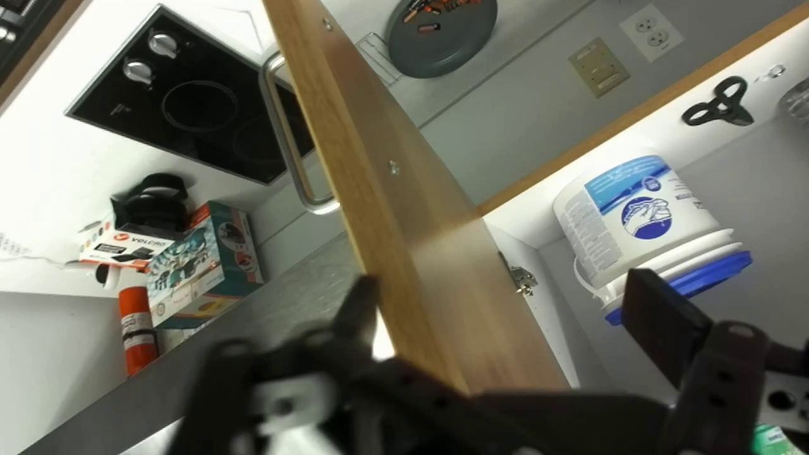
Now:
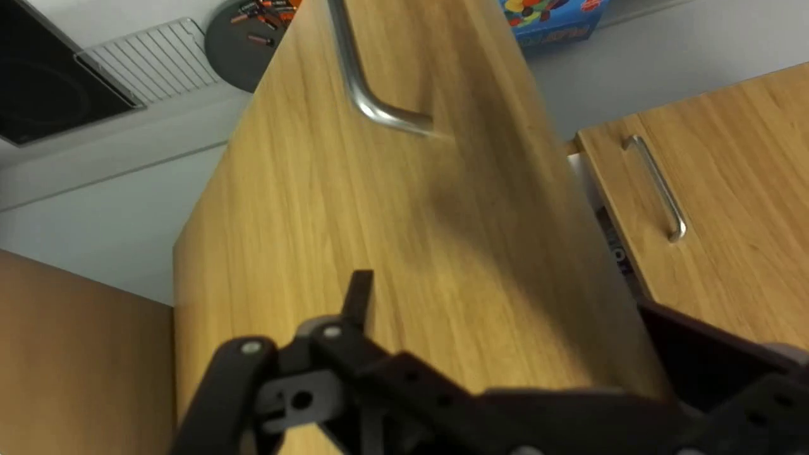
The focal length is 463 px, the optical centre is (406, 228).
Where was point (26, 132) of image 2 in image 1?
[271, 171]
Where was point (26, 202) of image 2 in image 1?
[282, 226]
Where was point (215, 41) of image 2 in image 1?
[395, 43]
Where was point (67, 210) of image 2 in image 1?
[313, 223]
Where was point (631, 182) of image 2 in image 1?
out of view
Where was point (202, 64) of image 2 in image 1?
[385, 68]
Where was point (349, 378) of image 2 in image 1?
on the gripper
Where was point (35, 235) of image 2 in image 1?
[297, 249]
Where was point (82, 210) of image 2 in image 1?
[323, 219]
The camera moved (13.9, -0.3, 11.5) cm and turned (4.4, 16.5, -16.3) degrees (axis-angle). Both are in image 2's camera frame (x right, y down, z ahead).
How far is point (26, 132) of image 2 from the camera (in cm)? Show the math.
In image 1: (271, 171)
Lens distortion: small
Corrected for the turn = (271, 171) rotated by (-4.4, -16.5, 16.3) degrees = (133, 141)
Disparity in x = 133 − 26 = 107 px
Pixels from centre = 133 − 406 = -273 px
Depth = (focal length × move right − pixels from centre × move ahead) / disparity = (463 × 13.9 − (-273) × 11.5) / 107 = (6435.7 − (-3139.5)) / 107 = 9575.2 / 107 = 89.5 cm
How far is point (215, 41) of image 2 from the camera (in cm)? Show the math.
In image 1: (395, 43)
Lens distortion: small
Corrected for the turn = (395, 43) rotated by (-4.4, -16.5, 16.3) degrees = (310, 63)
Disparity in x = 310 − 215 = 95 px
Pixels from centre = 310 − 406 = -96 px
Depth = (focal length × move right − pixels from centre × move ahead) / disparity = (463 × 13.9 − (-96) × 11.5) / 95 = (6435.7 − (-1104)) / 95 = 7539.7 / 95 = 79.4 cm
